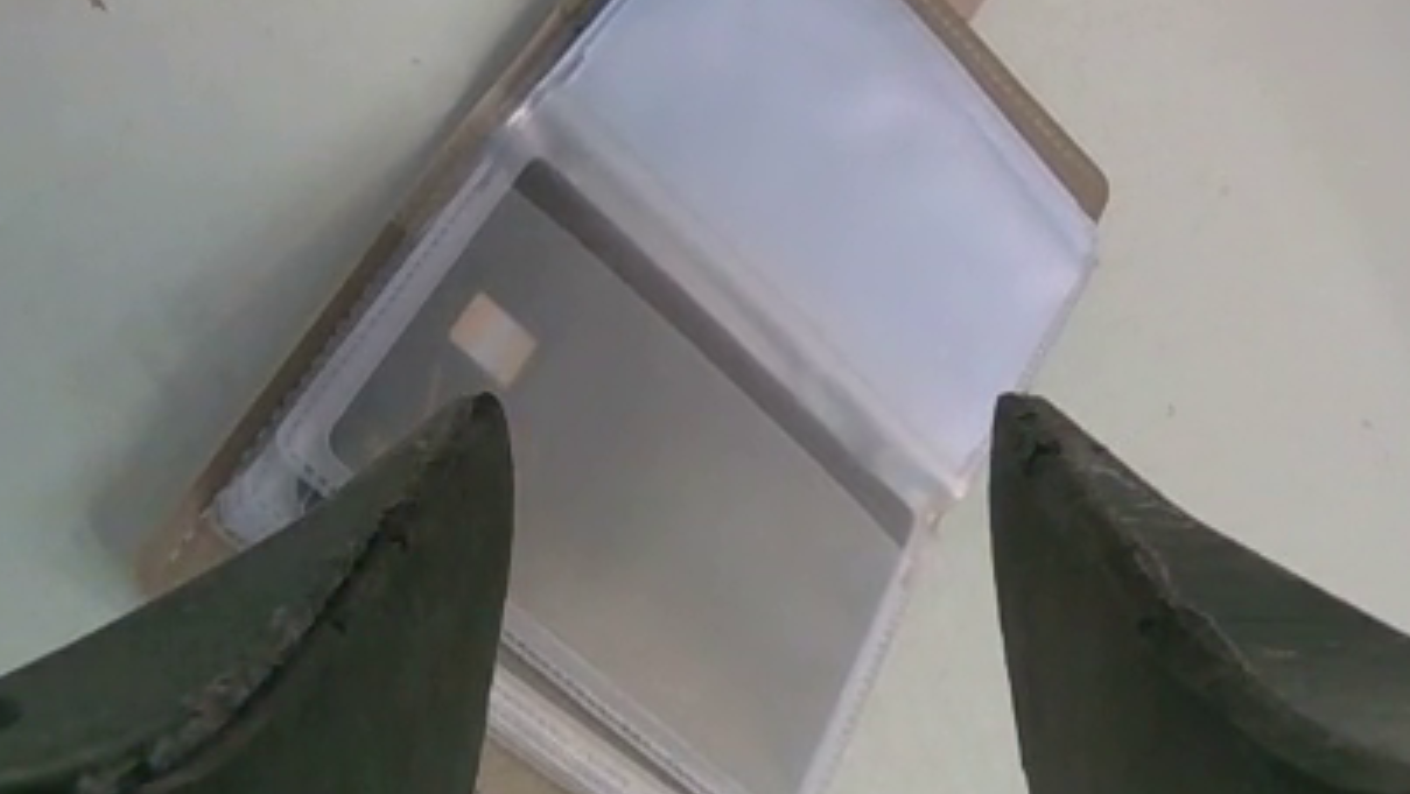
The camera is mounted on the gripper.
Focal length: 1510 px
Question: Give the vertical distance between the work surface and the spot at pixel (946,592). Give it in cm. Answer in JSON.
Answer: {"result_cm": 0.0}

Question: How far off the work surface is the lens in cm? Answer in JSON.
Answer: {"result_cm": 19.6}

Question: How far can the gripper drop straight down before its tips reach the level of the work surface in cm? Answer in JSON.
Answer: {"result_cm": 7.3}

